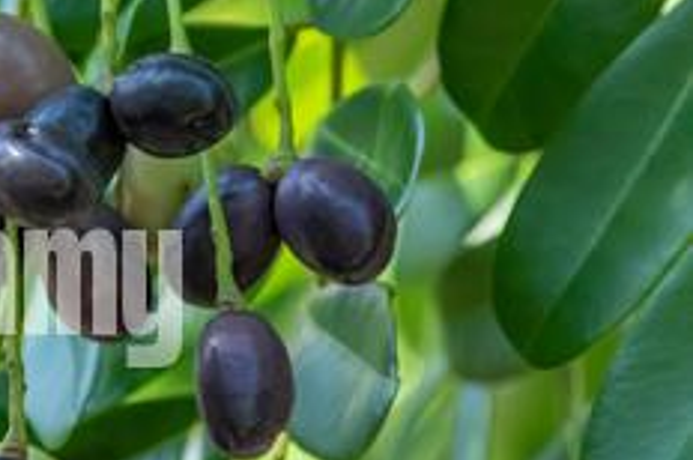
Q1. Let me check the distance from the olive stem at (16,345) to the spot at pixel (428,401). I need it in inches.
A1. 8.3 in

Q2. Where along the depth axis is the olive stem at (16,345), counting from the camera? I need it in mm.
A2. 546 mm

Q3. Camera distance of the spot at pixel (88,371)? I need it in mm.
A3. 615 mm

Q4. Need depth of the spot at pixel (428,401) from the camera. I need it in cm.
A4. 74.4 cm

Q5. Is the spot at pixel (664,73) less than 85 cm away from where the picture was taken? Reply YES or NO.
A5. YES

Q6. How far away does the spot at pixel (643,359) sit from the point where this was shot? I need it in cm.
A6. 58.5 cm

